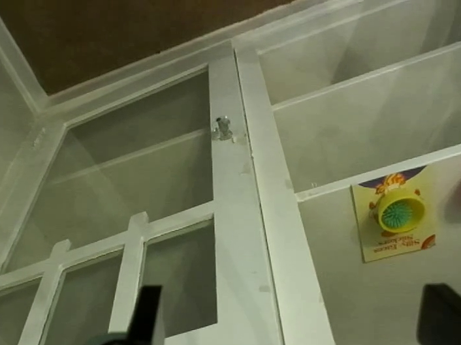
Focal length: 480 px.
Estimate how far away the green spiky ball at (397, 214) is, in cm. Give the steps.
True size: about 4.0 cm
Edges: (382, 222), (411, 208)
Size in pixels = sqrt((411 - 382)^2 + (222 - 208)^2) = 32 px
Distance = focal length * true size / size in pixels = 480 * 4.0 / 32 = 60.0 cm
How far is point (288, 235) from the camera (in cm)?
56.1
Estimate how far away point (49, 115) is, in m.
1.210
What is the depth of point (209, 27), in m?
1.150
